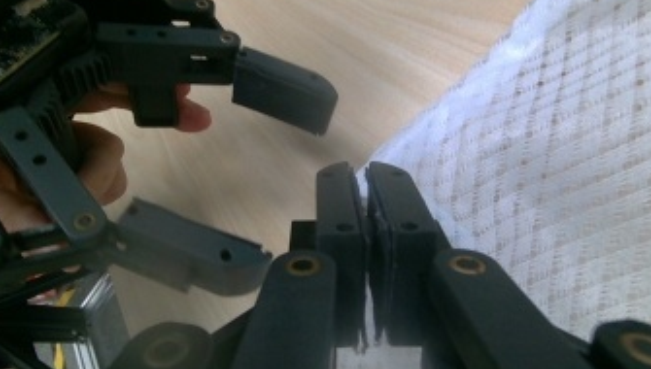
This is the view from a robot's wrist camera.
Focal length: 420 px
Prompt: depth of pixel (276, 222) relative to pixel (171, 249), how much more
Answer in inches.
Response: 3.4 inches

Prompt: depth from camera for pixel (156, 67)
Answer in inches.
Response: 6.2 inches

Prompt: How much deeper does pixel (302, 37) sit in the image than pixel (288, 309) in inches?
Response: 7.0 inches

Prompt: What distance separates pixel (599, 74) from the camera in inches?
Response: 5.2 inches

Prompt: Quick sanity check: pixel (6, 131) more than 2 inches out from the camera? Reply YES or NO.
Response: YES

